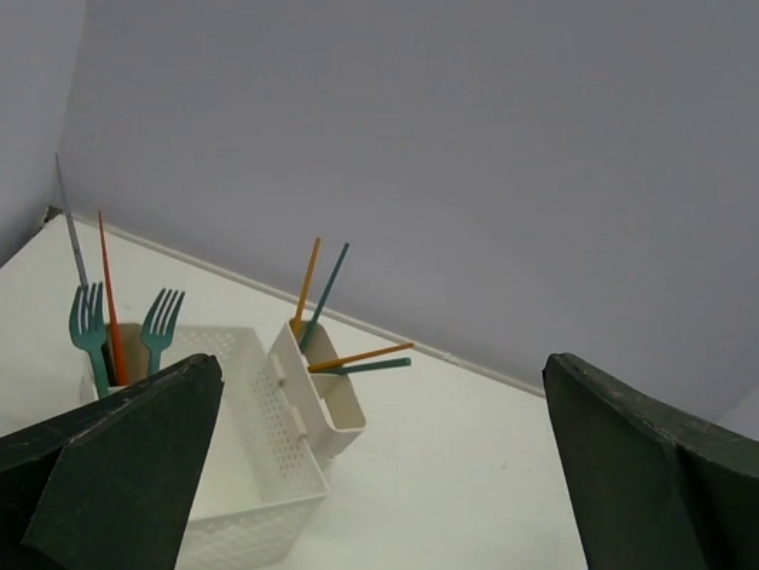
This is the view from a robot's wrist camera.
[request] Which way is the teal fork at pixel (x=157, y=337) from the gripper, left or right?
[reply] Left.
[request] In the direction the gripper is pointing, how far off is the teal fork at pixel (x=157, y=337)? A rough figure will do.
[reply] 15 cm.
